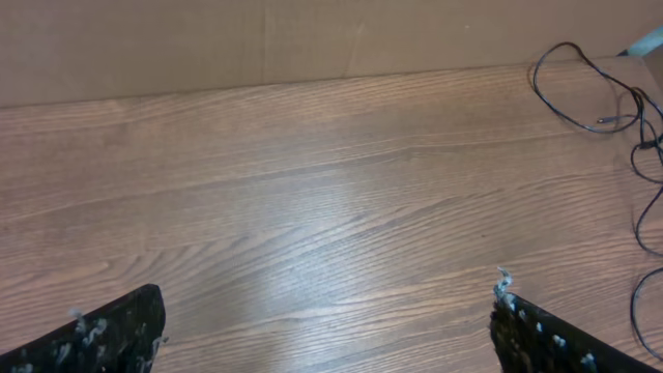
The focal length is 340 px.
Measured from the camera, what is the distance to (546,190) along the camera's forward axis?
619mm

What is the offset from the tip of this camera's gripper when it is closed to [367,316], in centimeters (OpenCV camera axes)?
(5.1, 15.5, 39.5)

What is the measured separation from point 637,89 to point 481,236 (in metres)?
0.563

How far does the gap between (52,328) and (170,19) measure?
417 mm

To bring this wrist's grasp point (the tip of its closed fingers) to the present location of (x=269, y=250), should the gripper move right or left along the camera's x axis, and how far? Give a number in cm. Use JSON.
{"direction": "left", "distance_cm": 9.2}

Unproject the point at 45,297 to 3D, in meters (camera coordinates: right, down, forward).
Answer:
(-0.369, 0.142, 0.428)

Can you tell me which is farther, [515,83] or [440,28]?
[515,83]

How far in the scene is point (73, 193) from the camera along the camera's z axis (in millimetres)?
475

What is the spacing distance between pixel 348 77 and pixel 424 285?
1.269 ft

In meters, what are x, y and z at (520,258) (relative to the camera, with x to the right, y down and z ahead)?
(0.317, 0.121, 0.565)

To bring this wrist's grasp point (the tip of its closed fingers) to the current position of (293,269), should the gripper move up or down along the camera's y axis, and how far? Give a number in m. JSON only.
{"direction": "down", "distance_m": 0.088}

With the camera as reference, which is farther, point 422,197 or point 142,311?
point 422,197

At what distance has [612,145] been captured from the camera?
0.684 metres

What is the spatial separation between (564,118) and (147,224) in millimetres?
792

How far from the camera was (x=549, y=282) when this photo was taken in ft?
1.835

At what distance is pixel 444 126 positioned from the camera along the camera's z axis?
62.6 centimetres

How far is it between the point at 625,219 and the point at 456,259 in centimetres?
36.7

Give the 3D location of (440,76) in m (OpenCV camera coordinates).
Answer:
(0.214, -0.219, 0.664)

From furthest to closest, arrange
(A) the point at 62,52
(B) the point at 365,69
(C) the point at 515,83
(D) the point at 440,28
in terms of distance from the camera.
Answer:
(C) the point at 515,83 → (B) the point at 365,69 → (D) the point at 440,28 → (A) the point at 62,52

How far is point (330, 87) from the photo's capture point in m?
0.610

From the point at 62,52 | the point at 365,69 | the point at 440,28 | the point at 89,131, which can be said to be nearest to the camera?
the point at 62,52

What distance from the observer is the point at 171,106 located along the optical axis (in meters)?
0.545

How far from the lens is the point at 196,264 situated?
0.473 m

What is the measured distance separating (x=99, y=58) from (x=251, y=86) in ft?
0.714

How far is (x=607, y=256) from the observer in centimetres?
59.6

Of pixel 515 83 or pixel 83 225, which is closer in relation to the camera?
pixel 83 225

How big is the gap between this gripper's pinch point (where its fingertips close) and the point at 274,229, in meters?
0.423
